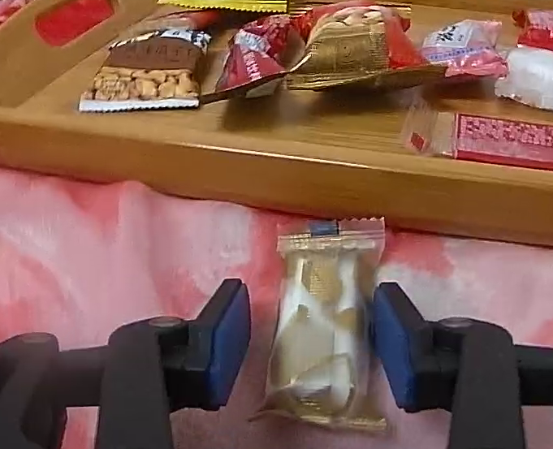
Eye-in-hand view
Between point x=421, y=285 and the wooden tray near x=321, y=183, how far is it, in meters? 0.046 meters
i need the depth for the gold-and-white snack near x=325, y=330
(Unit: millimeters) 134 millimeters
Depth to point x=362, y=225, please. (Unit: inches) 7.5 inches
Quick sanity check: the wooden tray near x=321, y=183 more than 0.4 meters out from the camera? nope
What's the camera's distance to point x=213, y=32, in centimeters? 32.2 centimeters
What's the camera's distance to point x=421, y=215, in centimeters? 19.1 centimeters
